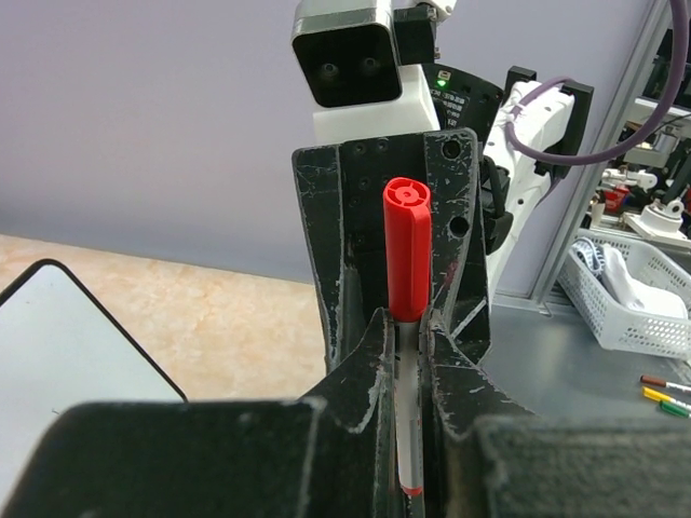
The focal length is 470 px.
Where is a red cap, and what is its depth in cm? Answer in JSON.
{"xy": [408, 216], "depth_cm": 11.5}
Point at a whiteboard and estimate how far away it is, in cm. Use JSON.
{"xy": [42, 356], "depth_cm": 34.7}
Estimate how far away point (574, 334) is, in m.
0.86
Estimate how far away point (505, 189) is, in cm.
37.6
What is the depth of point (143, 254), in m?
0.83
